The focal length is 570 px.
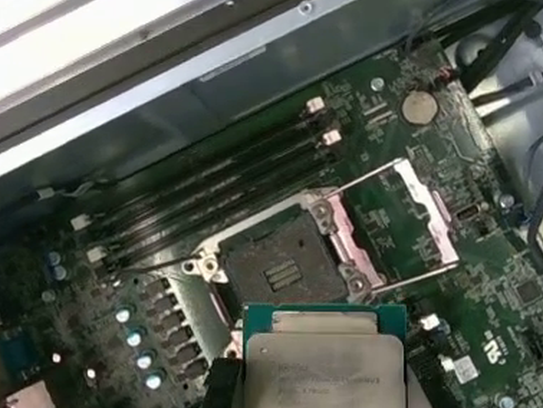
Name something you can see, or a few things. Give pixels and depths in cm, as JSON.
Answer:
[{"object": "flat square silver-beige-topped cpu", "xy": [323, 394], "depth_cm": 15.6}, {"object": "green motherboard", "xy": [510, 302], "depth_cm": 32.5}]

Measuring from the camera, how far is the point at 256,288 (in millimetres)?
329

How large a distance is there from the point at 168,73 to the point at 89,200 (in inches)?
6.79

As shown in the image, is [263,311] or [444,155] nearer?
[263,311]

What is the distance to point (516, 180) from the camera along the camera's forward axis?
338 millimetres

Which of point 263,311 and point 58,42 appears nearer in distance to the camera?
point 263,311

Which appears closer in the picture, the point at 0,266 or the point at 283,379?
the point at 283,379

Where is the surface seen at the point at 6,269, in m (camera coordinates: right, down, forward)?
(-0.155, 0.038, 0.341)

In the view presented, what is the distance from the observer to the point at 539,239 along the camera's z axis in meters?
0.323

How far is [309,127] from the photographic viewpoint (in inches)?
12.76

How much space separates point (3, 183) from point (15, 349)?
0.417ft

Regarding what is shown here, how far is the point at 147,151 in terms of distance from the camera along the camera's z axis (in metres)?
0.328

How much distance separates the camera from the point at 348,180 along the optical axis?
1.083 feet

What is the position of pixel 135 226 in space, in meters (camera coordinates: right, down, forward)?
(-0.078, 0.013, 0.335)

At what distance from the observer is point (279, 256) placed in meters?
0.329

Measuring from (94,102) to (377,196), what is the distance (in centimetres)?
18.8

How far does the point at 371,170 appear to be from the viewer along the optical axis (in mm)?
329

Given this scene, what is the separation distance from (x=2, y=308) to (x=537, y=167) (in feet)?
1.049
